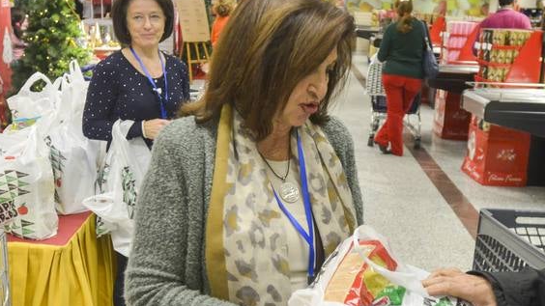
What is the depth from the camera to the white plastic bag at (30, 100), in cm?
347.7
